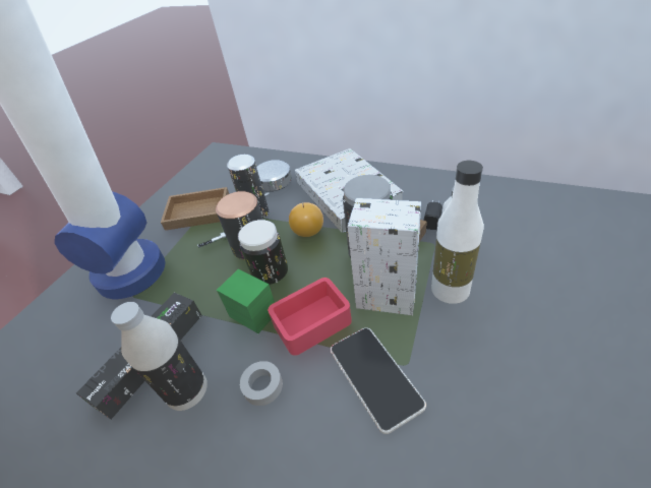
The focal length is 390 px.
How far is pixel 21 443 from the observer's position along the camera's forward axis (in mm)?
528

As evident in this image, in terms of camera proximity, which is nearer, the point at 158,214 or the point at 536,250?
the point at 536,250

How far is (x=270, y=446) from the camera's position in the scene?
0.49 meters

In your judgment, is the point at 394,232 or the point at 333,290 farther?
the point at 333,290

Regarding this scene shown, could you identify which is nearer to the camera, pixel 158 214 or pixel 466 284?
pixel 466 284

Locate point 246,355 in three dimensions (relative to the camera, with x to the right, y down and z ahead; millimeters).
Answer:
(-119, 168, 585)

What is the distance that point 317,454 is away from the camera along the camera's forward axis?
473mm

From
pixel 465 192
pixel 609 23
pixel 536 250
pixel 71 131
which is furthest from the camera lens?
pixel 609 23

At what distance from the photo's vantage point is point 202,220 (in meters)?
0.82

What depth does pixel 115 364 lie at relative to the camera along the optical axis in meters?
0.55

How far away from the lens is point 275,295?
0.66 m

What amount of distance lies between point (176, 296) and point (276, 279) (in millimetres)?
164

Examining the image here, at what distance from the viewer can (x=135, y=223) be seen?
67.6 centimetres

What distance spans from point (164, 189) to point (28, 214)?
1.61 meters

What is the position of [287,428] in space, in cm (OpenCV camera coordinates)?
(-4.9, 23.8, 50.0)

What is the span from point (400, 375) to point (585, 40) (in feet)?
2.39

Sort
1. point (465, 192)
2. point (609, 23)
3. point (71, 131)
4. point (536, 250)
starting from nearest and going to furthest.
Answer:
point (465, 192), point (71, 131), point (536, 250), point (609, 23)

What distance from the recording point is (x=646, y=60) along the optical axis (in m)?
0.73

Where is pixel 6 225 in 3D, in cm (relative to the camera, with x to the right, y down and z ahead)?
(-164.4, -9.7, 200.3)

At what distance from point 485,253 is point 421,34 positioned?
0.51m

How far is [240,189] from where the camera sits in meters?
0.75

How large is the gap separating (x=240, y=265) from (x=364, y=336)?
0.917 ft

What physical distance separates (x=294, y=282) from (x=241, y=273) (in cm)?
10.5
